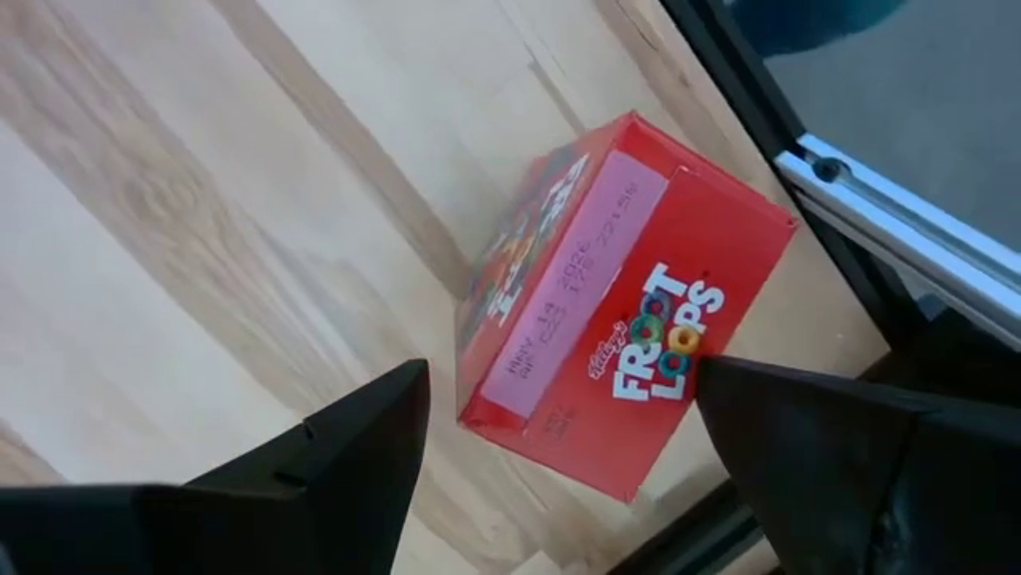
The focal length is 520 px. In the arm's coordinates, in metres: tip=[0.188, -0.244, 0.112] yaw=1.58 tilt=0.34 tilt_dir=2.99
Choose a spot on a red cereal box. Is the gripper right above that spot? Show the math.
Red cereal box: at (622, 320)
Where the gripper would land: (563, 382)
Gap right in the image ≈ 0.010 m
Gap up in the image ≈ 0.013 m
Image right, in the arm's axes = (cos(yaw), sin(yaw)) = (cos(1.58), sin(1.58)) = (-0.009, 1.000)
Image up, in the arm's axes = (-sin(yaw), cos(yaw)) = (-1.000, -0.009)
Move = gap right × image right + gap up × image up = 0.010 × (-0.009, 1.000) + 0.013 × (-1.000, -0.009) = (-0.013, 0.010) m
Goal = tip + move = (0.188, -0.244) + (-0.013, 0.010) = (0.175, -0.234) m
Distance to move = √((-0.013)² + 0.010²) = 0.016 m
Lined up (within 0.02 m)? 0.016 < 0.02, so yes
